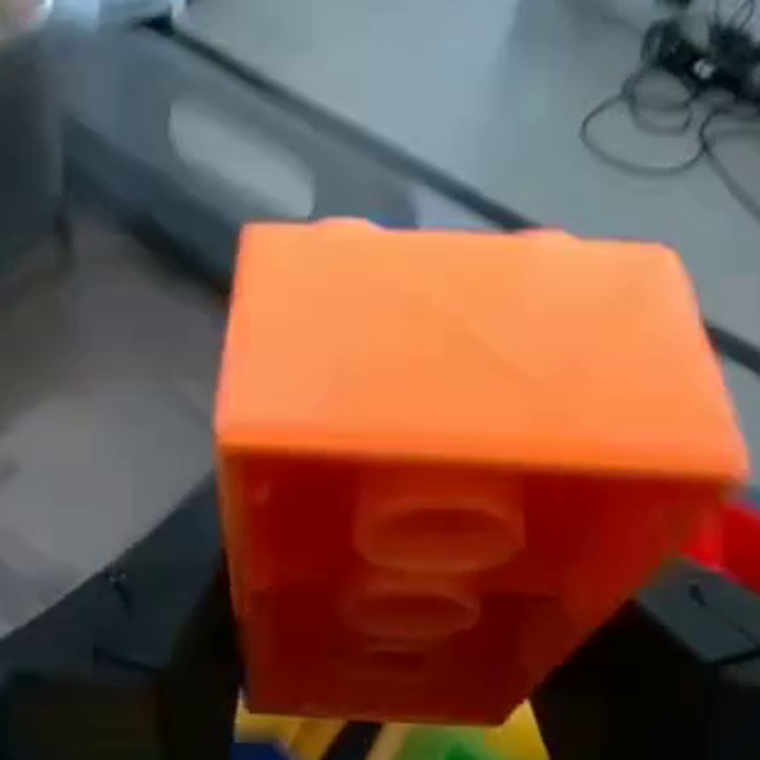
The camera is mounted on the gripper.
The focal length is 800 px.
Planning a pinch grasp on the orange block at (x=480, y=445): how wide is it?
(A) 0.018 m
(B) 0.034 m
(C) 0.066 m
(B)
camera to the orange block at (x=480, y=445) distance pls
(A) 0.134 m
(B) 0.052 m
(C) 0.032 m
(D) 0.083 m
(B)
